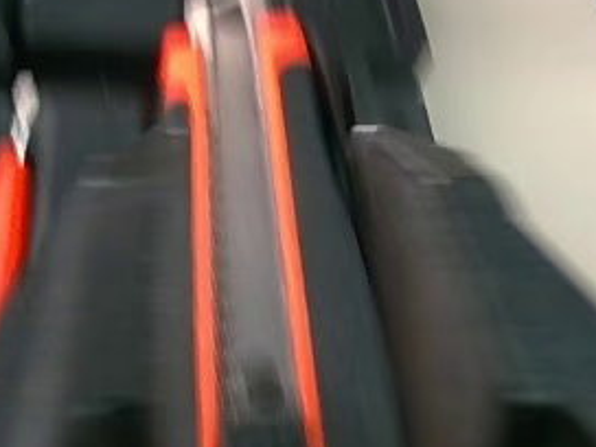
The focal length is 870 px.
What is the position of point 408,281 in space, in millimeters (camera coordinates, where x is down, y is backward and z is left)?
(5, -76, -9)

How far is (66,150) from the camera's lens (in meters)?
0.152

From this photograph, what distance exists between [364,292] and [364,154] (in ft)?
0.050

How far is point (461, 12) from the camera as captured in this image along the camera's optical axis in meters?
0.227

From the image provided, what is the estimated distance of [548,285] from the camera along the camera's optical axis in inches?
2.72

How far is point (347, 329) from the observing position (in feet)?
0.267

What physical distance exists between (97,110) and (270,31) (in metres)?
0.038

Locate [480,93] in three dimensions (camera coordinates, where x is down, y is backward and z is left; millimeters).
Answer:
(-32, -210, -43)

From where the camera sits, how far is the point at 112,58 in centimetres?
18.0

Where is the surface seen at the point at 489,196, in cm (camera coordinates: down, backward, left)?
(-0.3, -7.7, -1.6)

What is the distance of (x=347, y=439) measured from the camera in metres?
0.074

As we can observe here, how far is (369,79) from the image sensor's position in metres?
0.164

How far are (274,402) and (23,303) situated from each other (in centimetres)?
2.3

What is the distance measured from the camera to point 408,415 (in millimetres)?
75

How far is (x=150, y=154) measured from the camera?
0.256 ft
